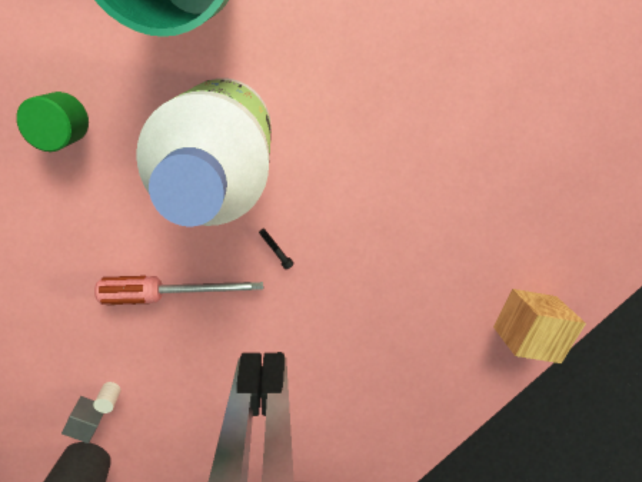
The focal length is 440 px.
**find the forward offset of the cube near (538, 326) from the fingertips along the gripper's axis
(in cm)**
17

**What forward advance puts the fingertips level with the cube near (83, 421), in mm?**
174

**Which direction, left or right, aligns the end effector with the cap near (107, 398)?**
left

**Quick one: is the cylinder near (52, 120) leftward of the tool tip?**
Yes.

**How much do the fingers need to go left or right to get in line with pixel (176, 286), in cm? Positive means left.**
8

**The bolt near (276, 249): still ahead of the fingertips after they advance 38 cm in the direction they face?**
No.

